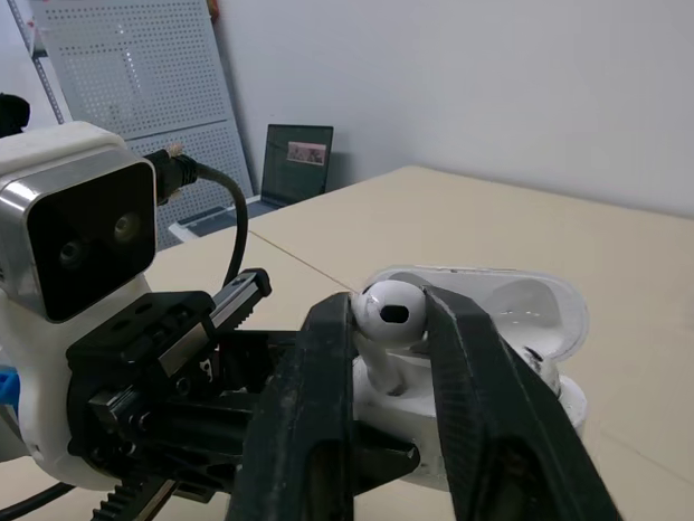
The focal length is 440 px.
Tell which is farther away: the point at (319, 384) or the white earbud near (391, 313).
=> The white earbud near (391, 313)
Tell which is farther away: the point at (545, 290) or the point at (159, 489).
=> The point at (159, 489)
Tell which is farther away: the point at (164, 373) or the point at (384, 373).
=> The point at (164, 373)
